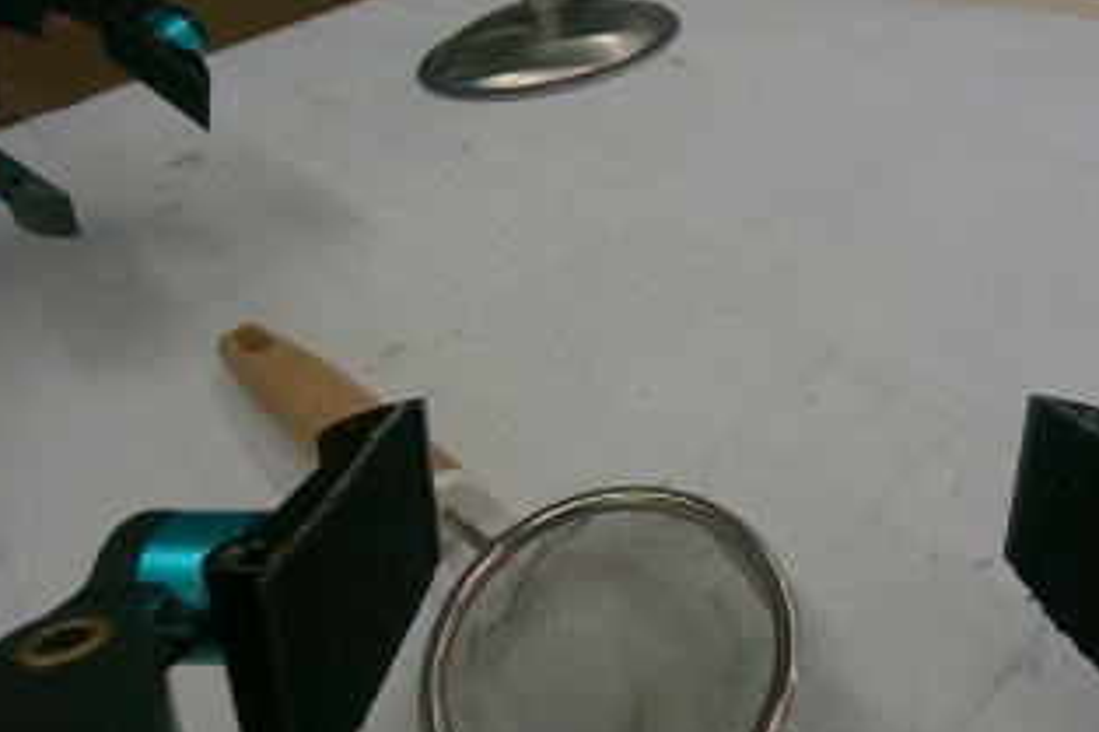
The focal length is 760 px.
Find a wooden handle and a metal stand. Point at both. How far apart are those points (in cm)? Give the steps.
Wooden handle: pixel (306, 394), depth ≈ 19.8 cm
Metal stand: pixel (547, 43), depth ≈ 40.9 cm
Gap in the image plane ≈ 19.8 cm
Depth gap = 40.9 - 19.8 = 21.1 cm
Total distance = sqrt(gap in the image plane^2 + depth gap^2) = sqrt(19.8^2 + 21.1^2) = 28.9 cm
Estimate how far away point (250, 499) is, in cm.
19.7
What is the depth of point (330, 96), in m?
0.423
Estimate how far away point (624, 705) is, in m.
0.141
